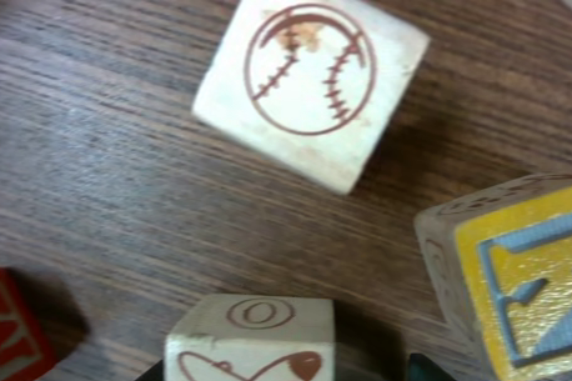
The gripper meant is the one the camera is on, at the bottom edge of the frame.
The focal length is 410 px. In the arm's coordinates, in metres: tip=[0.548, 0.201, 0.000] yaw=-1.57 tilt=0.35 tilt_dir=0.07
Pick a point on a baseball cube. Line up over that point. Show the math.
Baseball cube: pixel (312, 75)
Spot straight below the gripper: (296, 372)
Offset right in the picture ~ 0.004 m
Offset up in the picture ~ 0.061 m
Picture right, in the arm's axes = (cos(yaw), sin(yaw)) = (cos(-1.57), sin(-1.57)) = (0.001, -1.000)
Picture up, in the arm's axes = (-sin(yaw), cos(yaw)) = (1.000, 0.001)
Move = offset right * picture right + offset up * picture up = 0.004 * (0.001, -1.000) + 0.061 * (1.000, 0.001) = (0.061, -0.004) m
Goal = tip + move = (0.548, 0.201) + (0.061, -0.004) = (0.609, 0.197) m
Length of the move = sqrt(0.061**2 + (-0.004)**2) = 0.061 m
Lined up before moving (within 0.02 m)? 0.061 >= 0.02, so no
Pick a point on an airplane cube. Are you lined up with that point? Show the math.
Airplane cube: pixel (252, 376)
Spot straight below the gripper: (296, 372)
Offset right in the picture ~ -0.007 m
Offset up in the picture ~ 0.010 m
Picture right, in the arm's axes = (cos(yaw), sin(yaw)) = (cos(-1.57), sin(-1.57)) = (0.001, -1.000)
Picture up, in the arm's axes = (-sin(yaw), cos(yaw)) = (1.000, 0.001)
Move = offset right * picture right + offset up * picture up = -0.007 * (0.001, -1.000) + 0.010 * (1.000, 0.001) = (0.010, 0.007) m
Goal = tip + move = (0.548, 0.201) + (0.010, 0.007) = (0.558, 0.208) m
Length of the move = sqrt(0.010**2 + 0.007**2) = 0.012 m
Lined up (within 0.02 m)? 0.012 < 0.02, so yes
